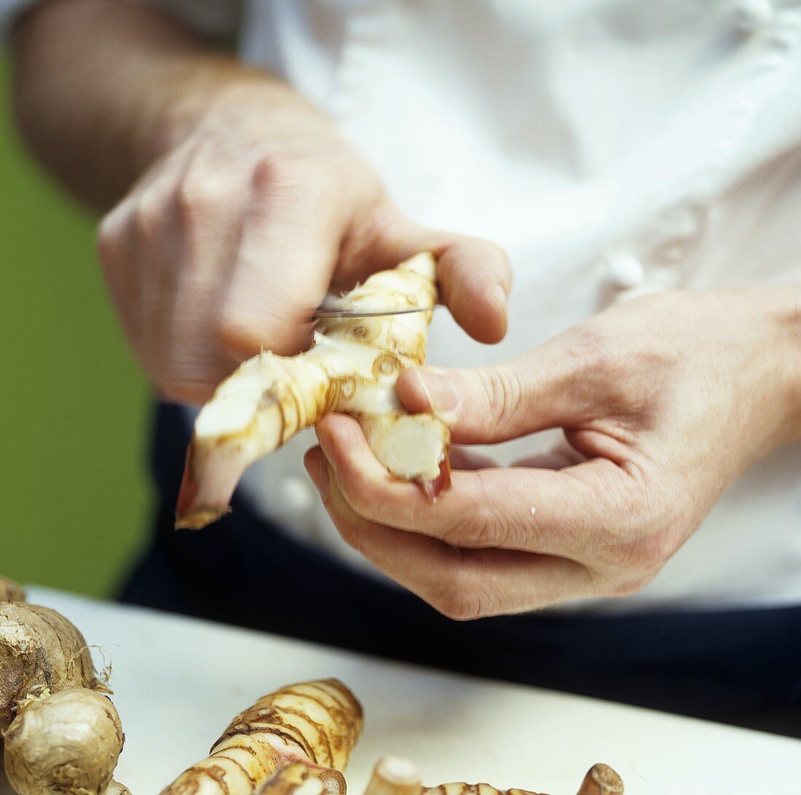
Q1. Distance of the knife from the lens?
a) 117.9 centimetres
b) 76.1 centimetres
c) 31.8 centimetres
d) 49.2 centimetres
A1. d)

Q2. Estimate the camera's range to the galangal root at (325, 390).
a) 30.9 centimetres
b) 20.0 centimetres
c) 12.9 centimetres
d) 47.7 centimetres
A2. d)

